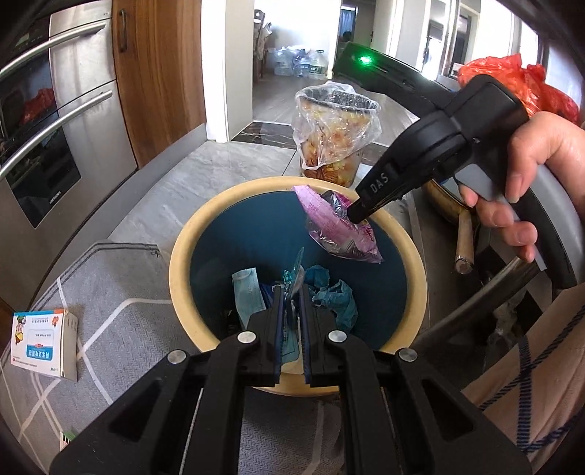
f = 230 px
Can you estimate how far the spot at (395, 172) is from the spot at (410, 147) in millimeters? 20 mm
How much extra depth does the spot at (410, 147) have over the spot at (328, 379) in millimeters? 26 mm
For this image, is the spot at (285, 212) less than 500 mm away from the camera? Yes
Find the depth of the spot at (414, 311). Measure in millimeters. 175 mm
